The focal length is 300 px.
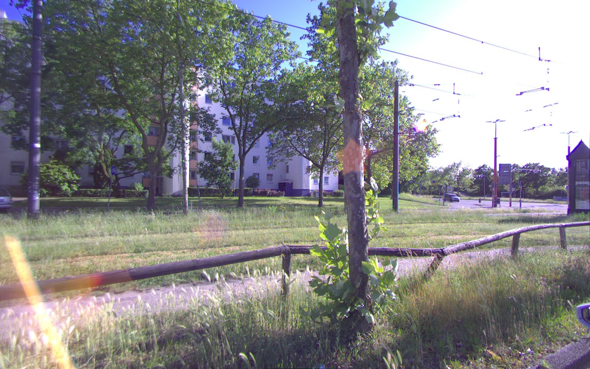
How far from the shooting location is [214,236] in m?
8.27

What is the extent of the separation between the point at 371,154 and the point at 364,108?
34.1 metres

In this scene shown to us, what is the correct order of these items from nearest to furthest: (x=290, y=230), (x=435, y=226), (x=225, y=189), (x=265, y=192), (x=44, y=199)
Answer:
(x=290, y=230) < (x=435, y=226) < (x=44, y=199) < (x=225, y=189) < (x=265, y=192)

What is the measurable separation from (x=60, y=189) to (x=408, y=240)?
35.9 m

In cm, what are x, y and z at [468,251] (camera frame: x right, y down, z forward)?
(410, 150, 724)

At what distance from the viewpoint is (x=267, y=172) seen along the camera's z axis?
178ft

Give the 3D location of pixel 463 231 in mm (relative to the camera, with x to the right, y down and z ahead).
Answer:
(5835, 1512, 10612)

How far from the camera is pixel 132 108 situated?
20.5 meters

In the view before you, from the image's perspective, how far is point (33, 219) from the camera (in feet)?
35.3

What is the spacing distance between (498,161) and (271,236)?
5129 cm

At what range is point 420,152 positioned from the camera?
33.0m

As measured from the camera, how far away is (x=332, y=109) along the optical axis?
264 centimetres

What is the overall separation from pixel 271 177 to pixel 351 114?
1942 inches

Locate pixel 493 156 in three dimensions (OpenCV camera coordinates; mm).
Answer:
(29791, -4356, 45976)

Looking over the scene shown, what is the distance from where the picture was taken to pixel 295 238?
838 centimetres

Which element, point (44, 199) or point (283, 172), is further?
point (283, 172)

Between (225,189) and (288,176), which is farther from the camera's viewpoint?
(288,176)

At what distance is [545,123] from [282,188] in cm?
3989

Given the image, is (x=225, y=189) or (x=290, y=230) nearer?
(x=290, y=230)

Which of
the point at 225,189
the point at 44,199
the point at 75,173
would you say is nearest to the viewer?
the point at 44,199

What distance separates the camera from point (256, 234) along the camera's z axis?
8.58 metres

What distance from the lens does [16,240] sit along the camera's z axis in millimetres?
7577

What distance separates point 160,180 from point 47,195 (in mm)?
12992
